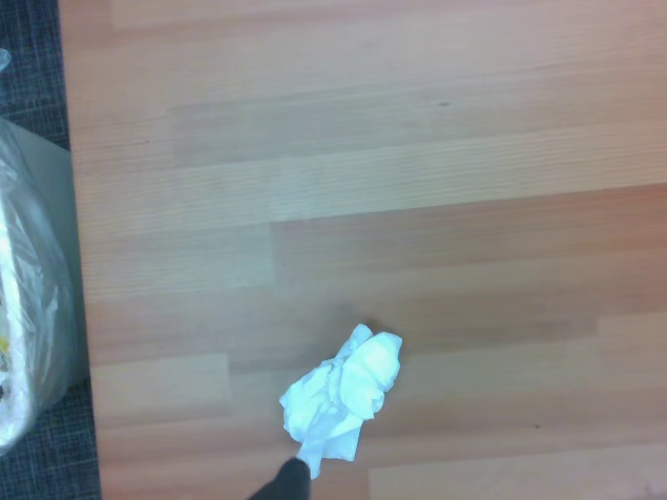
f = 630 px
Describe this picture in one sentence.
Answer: A crumpled white tissue lies on a wooden surface, with a dark gripper tip at the bottom edge and part of a plastic-lined bin on the left.
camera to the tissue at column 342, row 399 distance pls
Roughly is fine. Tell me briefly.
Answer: Roughly 36 centimeters from the viewpoint.
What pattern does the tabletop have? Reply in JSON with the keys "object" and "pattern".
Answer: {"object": "tabletop", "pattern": "wood grain in strips of different shades"}
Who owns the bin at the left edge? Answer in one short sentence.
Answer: I can't tell from the photo who owns it.
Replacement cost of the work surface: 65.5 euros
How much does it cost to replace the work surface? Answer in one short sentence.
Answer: Replacing the work surface costs 65.5 euros.
